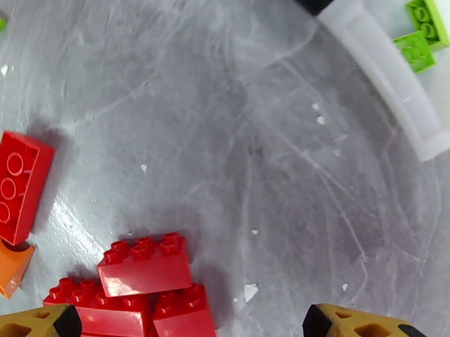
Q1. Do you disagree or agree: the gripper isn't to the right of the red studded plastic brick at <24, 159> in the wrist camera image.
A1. disagree

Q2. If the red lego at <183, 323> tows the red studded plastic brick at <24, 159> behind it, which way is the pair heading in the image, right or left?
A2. right

